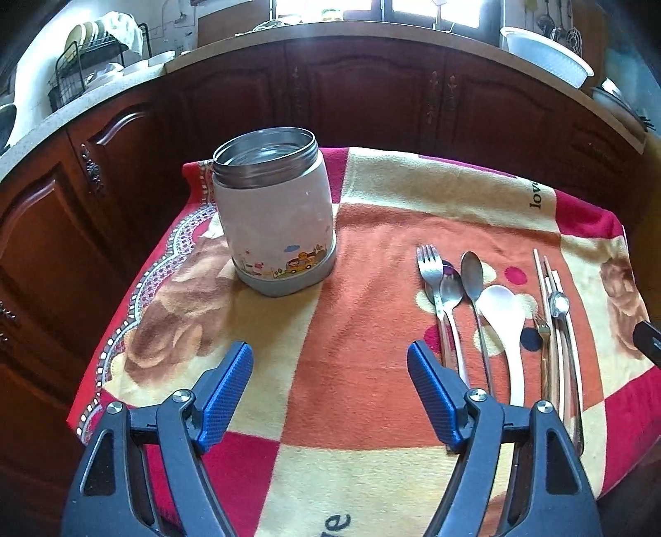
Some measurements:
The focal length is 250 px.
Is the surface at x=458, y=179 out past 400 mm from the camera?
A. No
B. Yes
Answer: A
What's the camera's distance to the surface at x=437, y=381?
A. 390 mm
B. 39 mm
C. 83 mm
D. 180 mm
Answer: C
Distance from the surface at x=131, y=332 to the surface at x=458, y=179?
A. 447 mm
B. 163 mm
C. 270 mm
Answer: A
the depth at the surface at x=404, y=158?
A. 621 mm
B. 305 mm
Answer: B
